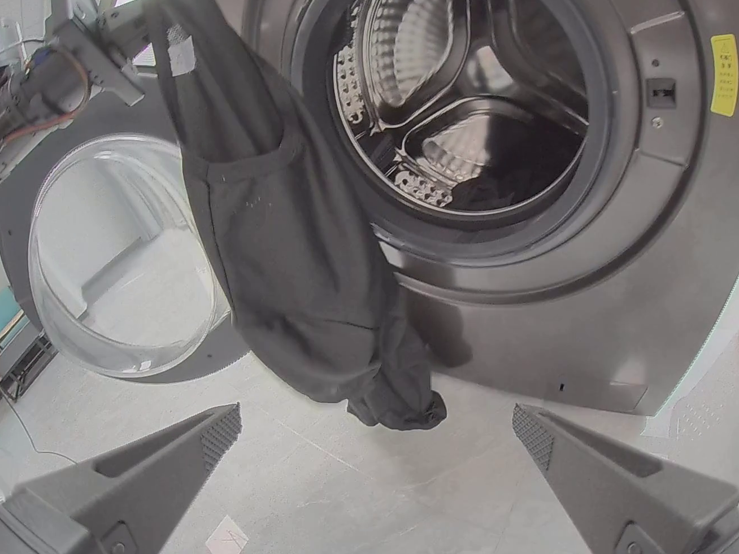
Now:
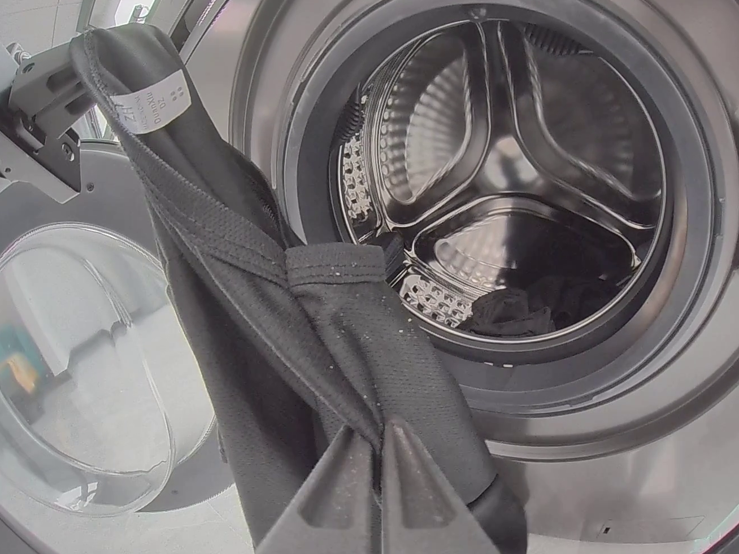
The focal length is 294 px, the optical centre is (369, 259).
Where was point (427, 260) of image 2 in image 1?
[416, 157]
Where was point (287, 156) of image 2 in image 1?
[293, 66]
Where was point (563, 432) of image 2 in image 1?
[511, 282]
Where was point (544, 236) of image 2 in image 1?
[518, 137]
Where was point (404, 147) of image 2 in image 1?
[393, 55]
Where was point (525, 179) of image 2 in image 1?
[500, 85]
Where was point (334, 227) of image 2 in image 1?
[333, 125]
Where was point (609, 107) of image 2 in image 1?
hidden
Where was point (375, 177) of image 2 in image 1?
[367, 82]
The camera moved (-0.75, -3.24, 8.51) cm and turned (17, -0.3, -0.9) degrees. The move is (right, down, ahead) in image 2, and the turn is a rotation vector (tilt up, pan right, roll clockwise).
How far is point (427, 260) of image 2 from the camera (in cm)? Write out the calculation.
Match in image 1: (416, 157)
Lens distortion: small
With the camera's turn undone = (416, 157) rotated by (-17, 0.3, 0.9) degrees = (416, 249)
Parallax in x = 416 - 427 = -11 px
Pixels from centre = 416 - 369 = 47 px
Depth = (focal length * move right - pixels from centre * move ahead) / parallax = (294 * (-0.75) - 47 * 8.51) / (-11) = (-220.5 - 399.97) / (-11) = -620.47 / (-11) = 56.4 cm
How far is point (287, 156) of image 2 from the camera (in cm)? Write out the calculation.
Match in image 1: (293, 66)
Lens distortion: too large to triangulate
Depth by eye ≈ 23.4 cm
